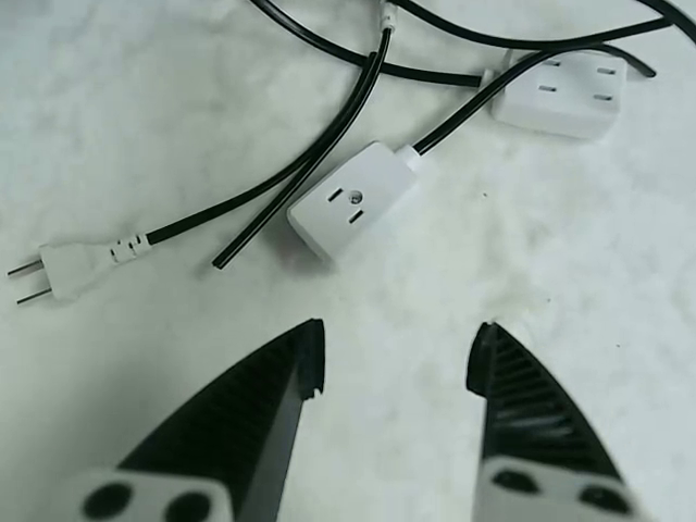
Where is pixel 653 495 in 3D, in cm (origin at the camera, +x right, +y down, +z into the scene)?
(11.3, 9.0, 18.8)

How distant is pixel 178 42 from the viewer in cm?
21.9

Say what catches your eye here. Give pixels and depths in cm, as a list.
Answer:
- wider socket block [566,91]: 19.7 cm
- loose plug [71,271]: 19.3 cm

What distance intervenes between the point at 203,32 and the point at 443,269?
15.0 cm

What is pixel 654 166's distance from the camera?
0.21m

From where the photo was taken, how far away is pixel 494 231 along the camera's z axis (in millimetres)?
206

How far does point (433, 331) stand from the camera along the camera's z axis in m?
0.20

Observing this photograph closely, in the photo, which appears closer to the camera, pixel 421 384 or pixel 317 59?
pixel 421 384

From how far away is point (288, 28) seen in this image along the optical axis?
0.708 ft

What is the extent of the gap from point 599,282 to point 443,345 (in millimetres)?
70

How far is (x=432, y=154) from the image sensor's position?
0.695 feet

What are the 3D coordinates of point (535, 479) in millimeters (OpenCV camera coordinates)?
(27, 34, 76)

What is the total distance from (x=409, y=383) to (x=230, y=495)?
0.413 feet

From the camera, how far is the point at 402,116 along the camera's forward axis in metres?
0.21

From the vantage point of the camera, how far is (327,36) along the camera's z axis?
0.22 metres

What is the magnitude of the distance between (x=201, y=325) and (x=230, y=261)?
2.8 centimetres
